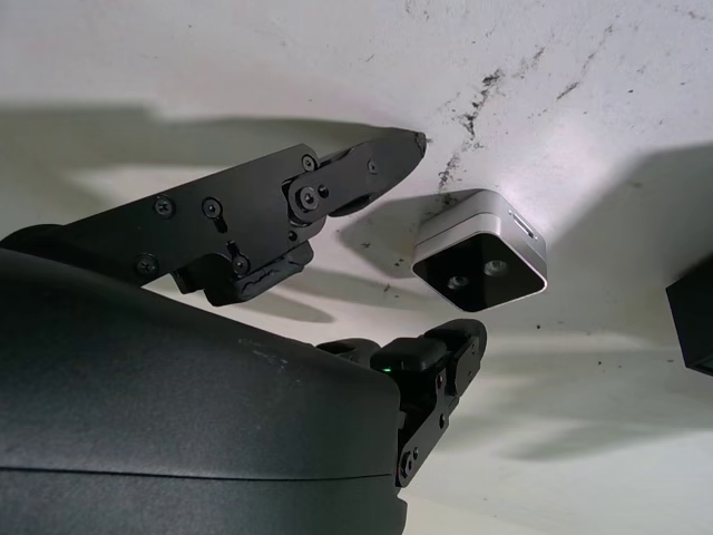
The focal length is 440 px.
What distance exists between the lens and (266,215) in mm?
96

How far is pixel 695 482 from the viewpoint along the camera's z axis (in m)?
0.355

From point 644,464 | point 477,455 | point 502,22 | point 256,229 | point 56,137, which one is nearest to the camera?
point 256,229

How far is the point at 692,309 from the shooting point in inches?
6.57

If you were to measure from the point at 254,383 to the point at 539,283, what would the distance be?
13.3cm

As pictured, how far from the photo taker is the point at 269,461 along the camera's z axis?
67 mm

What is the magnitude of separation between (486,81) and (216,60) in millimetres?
91

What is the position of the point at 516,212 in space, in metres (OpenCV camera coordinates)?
(0.059, -0.022, 0.170)

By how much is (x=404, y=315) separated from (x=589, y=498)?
37.0 cm

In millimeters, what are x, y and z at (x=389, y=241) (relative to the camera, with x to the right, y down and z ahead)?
(11, -13, 205)

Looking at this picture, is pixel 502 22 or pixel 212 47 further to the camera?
pixel 212 47

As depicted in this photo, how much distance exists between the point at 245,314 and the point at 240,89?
16.9 cm

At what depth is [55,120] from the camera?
0.189 m

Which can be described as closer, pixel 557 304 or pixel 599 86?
pixel 599 86

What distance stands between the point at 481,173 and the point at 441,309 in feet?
0.315

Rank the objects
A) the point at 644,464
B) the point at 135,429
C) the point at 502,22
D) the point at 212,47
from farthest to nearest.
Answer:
the point at 644,464
the point at 212,47
the point at 502,22
the point at 135,429

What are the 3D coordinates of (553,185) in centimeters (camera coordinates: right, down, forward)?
(6.9, -3.0, 16.0)

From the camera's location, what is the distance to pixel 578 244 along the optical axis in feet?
0.589

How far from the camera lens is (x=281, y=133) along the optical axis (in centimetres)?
16.9

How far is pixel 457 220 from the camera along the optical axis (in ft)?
0.550

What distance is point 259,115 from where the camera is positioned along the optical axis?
0.539ft

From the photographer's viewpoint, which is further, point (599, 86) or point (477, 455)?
point (477, 455)

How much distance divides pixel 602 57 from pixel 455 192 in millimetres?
66
